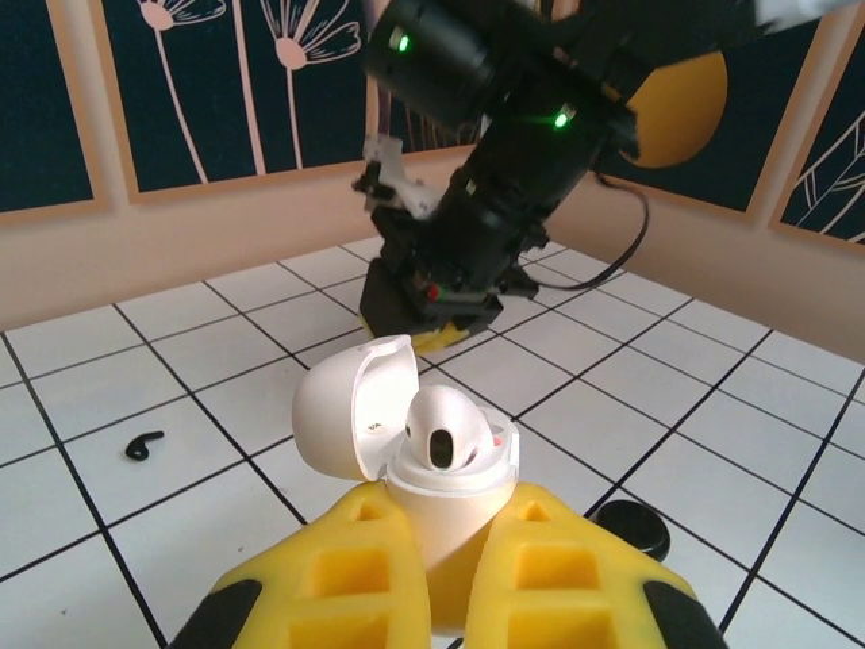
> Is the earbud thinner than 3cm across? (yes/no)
yes
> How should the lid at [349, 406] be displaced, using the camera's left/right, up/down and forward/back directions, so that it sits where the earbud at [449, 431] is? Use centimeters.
1.5cm to the right, 0.4cm down and 0.1cm forward
